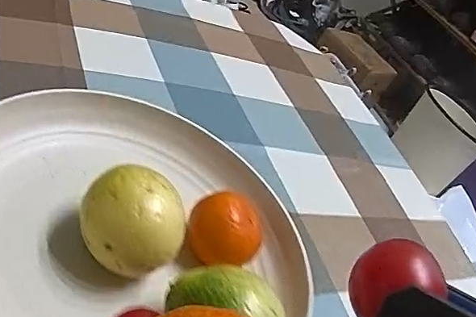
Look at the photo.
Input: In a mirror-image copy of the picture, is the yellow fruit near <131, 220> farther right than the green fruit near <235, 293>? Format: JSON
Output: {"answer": "yes"}
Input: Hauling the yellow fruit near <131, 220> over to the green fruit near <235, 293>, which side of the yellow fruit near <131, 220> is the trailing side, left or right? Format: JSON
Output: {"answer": "left"}
